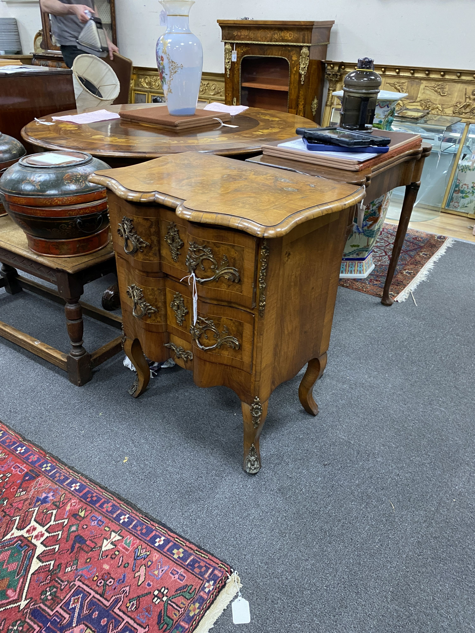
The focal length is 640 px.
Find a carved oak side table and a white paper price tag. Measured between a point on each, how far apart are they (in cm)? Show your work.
Carved oak side table: at (231, 271), depth ≈ 167.9 cm
White paper price tag: at (194, 293), depth ≈ 175.5 cm
Offset in the image plane ≈ 11.7 cm
Depth offset = 175.5 − 167.9 = 7.6 cm
Straight-line distance = √(offset in the image plane² + depth offset²) = √(11.7² + 7.6²) = 14.0 cm
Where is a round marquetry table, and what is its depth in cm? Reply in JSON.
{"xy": [158, 139], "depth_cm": 239.6}
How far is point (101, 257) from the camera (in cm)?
219.3
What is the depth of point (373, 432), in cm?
213.7
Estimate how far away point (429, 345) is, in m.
2.58
